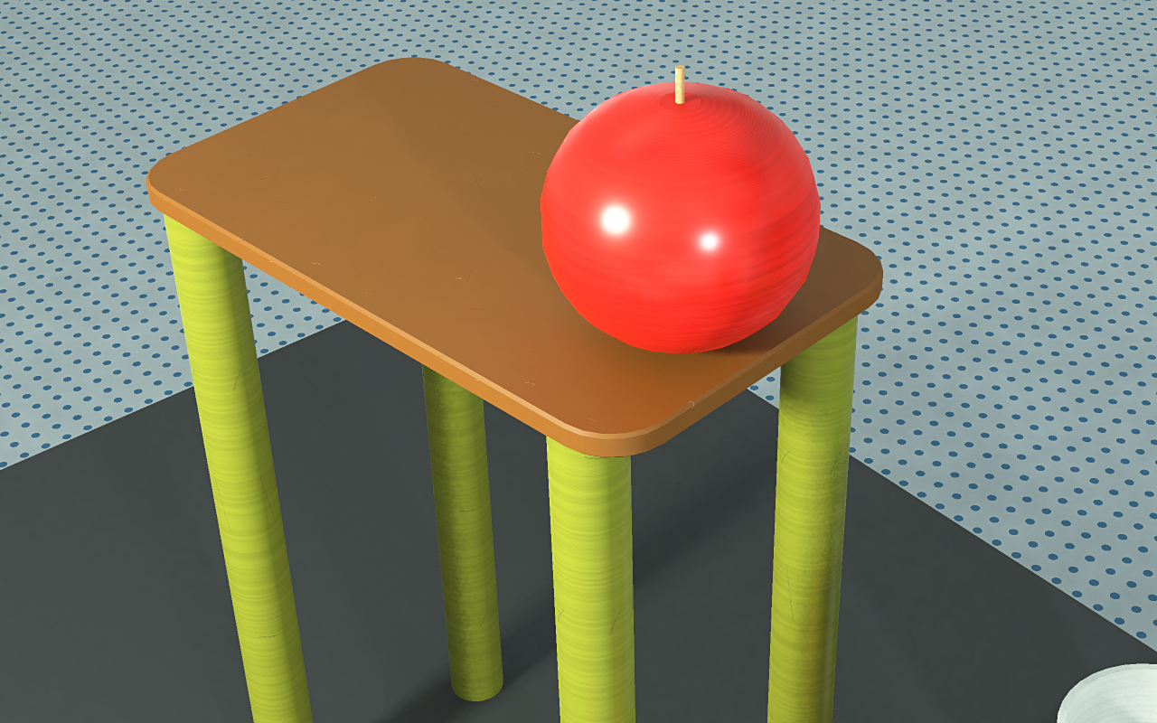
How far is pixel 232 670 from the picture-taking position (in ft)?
2.874

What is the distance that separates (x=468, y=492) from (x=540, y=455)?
0.216m

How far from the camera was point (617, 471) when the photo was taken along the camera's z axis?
0.528m

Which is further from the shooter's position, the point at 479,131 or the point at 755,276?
the point at 479,131

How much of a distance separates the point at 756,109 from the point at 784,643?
0.224 meters

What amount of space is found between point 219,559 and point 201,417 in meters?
0.275

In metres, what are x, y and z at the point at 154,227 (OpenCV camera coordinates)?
(-0.570, -0.180, 2.563)

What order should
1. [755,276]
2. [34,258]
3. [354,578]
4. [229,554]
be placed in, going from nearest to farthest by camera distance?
1. [755,276]
2. [229,554]
3. [354,578]
4. [34,258]

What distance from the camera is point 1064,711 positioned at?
2.351ft

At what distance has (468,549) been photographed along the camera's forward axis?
804 millimetres

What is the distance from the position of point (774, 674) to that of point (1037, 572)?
1.327 meters

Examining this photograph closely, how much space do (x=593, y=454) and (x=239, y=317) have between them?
0.189 m

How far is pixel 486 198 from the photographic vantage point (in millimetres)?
617

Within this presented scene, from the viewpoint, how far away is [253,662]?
743 mm

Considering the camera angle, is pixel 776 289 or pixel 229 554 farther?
pixel 229 554

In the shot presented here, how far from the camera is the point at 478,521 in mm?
798

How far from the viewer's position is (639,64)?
9.593ft

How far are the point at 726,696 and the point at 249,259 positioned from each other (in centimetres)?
35.4

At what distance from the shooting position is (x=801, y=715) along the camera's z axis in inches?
26.78

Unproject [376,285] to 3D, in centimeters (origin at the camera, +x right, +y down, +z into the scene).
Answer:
(-6.1, -2.3, 57.6)

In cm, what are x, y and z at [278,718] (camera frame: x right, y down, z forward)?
(-11.9, 14.2, 75.8)

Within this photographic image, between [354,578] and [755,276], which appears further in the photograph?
[354,578]

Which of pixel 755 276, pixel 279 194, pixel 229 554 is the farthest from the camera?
pixel 229 554
